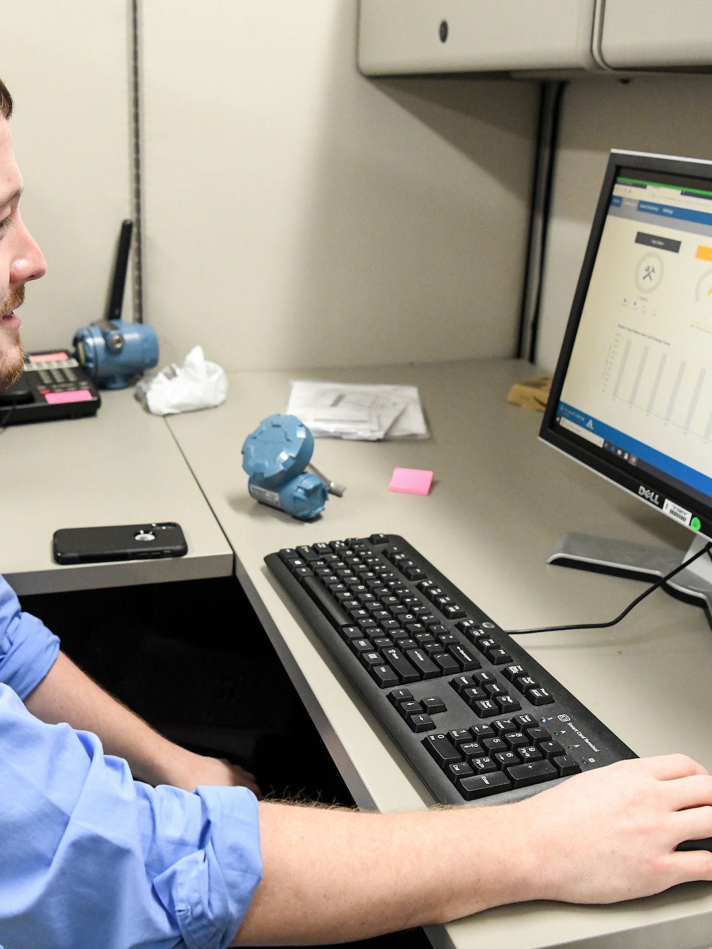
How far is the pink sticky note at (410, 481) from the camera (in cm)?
132.2
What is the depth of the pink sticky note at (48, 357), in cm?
169.0
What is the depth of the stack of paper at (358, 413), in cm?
160.2
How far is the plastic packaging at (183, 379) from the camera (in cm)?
164.5
